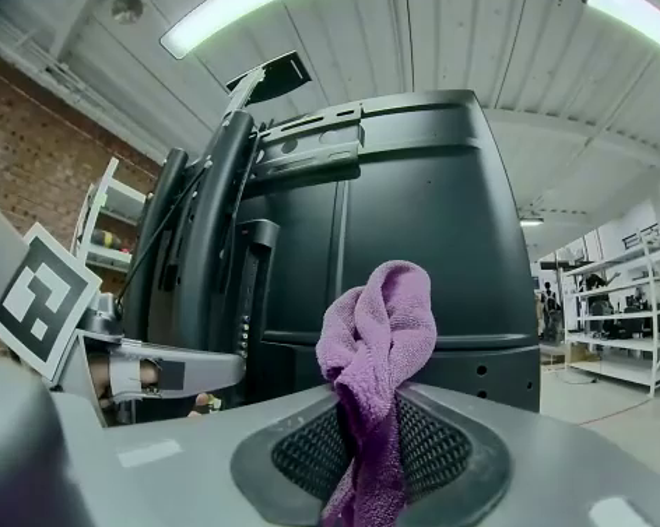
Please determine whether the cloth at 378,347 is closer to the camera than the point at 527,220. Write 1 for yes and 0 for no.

1

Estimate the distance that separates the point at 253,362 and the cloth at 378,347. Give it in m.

That's roughly 0.298 metres.

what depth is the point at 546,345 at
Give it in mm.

Maybe 3106 millimetres.

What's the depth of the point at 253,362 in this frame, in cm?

I'd say 32.6 centimetres.

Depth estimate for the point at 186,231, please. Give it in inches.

The camera is 11.8 inches from the point at 186,231.

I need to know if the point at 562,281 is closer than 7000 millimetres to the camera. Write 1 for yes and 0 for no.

1

